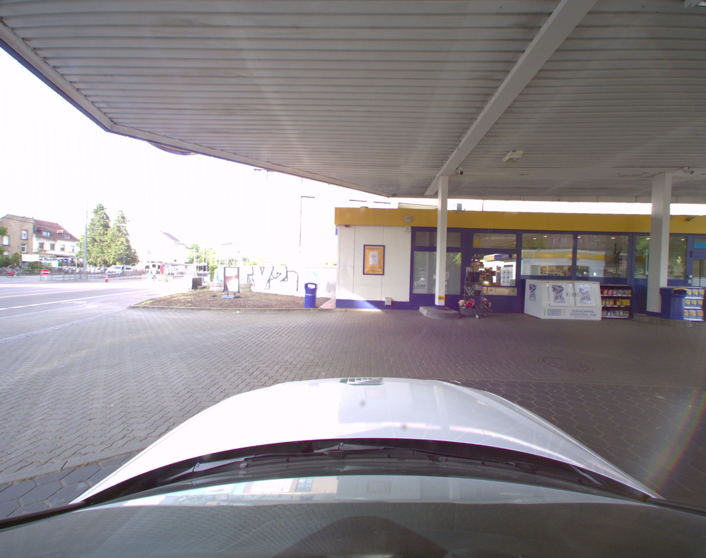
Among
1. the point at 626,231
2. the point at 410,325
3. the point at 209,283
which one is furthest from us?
the point at 209,283

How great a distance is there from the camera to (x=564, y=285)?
8.27m

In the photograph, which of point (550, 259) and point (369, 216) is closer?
point (369, 216)

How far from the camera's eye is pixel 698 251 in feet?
29.5

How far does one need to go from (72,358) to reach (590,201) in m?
16.3

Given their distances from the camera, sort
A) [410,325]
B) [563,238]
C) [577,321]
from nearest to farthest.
[410,325]
[577,321]
[563,238]

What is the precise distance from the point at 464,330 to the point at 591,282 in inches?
201

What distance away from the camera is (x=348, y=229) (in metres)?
9.40

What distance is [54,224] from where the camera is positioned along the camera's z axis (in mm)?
70334

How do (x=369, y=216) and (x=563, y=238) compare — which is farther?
(x=563, y=238)

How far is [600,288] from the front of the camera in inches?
345

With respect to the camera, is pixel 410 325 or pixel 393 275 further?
pixel 393 275

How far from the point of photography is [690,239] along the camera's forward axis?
29.5ft

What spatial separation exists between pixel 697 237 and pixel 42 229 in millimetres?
104373

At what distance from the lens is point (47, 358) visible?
4.89m

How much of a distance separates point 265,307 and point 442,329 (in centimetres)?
646

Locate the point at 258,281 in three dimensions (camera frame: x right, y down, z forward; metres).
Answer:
(-6.86, 0.26, 18.24)

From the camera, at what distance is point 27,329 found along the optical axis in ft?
24.4

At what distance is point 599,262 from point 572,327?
9557mm

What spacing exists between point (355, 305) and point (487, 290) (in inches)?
183

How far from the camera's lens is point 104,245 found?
62630 mm

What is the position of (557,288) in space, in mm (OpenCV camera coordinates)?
(6206, 348, 8235)

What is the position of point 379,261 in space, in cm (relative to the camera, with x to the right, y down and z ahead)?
(76, -54, 935)
